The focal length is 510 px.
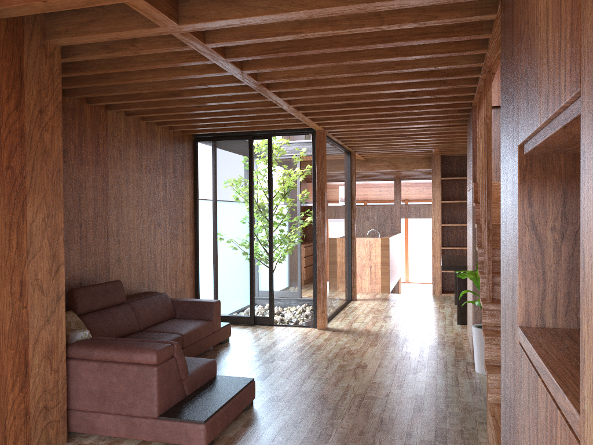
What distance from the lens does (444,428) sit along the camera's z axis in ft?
10.4

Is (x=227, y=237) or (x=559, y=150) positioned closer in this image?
(x=559, y=150)

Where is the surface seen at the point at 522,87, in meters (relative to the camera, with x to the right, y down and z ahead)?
(0.73, -0.46, 1.71)

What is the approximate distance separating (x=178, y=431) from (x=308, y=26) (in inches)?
91.8

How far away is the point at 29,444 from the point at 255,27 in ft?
8.38

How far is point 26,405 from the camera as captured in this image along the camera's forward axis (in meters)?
2.71

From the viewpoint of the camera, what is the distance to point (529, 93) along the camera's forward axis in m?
1.59

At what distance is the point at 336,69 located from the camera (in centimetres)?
358

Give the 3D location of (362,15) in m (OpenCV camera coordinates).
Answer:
(0.30, -1.10, 2.69)

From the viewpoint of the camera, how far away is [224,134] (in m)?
6.19

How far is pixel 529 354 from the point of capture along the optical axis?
159 cm

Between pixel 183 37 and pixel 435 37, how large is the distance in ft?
4.58

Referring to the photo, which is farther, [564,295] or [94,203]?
[94,203]

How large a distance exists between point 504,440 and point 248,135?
4.68m

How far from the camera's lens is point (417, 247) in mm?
13105

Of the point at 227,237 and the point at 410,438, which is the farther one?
the point at 227,237

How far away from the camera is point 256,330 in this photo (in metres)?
5.91

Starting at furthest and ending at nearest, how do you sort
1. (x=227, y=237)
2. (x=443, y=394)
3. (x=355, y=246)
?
(x=355, y=246), (x=227, y=237), (x=443, y=394)

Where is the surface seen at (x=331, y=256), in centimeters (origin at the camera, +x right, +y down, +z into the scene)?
(34, 41, 663)

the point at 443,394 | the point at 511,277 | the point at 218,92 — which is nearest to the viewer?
the point at 511,277

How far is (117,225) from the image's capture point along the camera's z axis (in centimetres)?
484

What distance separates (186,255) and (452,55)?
4.03m

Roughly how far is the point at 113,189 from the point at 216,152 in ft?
5.67
